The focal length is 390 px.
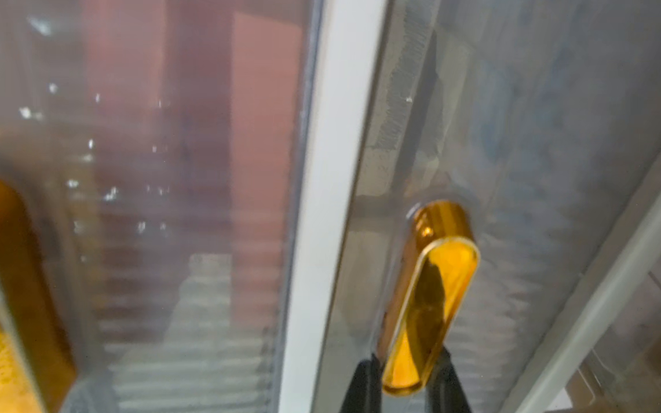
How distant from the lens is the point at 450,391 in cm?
7.7

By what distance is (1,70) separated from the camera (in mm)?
61

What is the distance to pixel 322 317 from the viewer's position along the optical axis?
9.3 cm

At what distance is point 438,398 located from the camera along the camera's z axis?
0.076 metres

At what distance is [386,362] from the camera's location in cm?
10.1

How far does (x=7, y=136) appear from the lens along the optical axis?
0.218ft

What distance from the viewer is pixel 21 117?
0.212 feet
